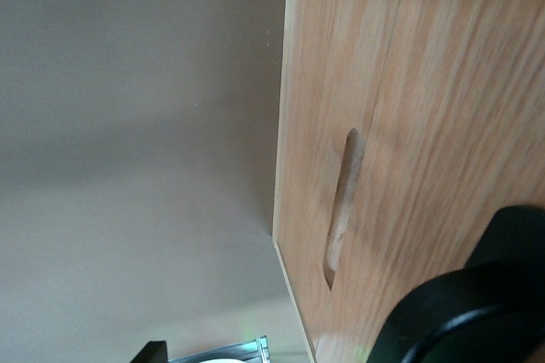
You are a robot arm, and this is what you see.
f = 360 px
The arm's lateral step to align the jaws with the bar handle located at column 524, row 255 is 8 centimetres to the right.
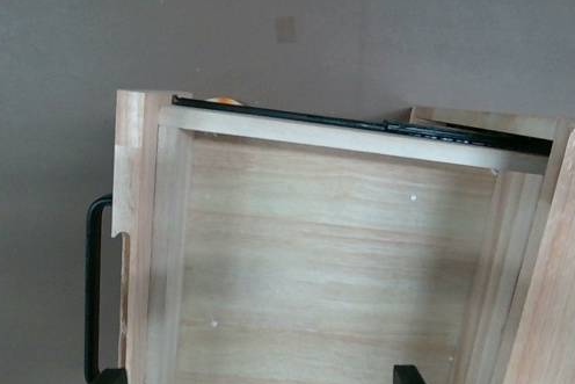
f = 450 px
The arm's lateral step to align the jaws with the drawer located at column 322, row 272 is 4 centimetres to the right.
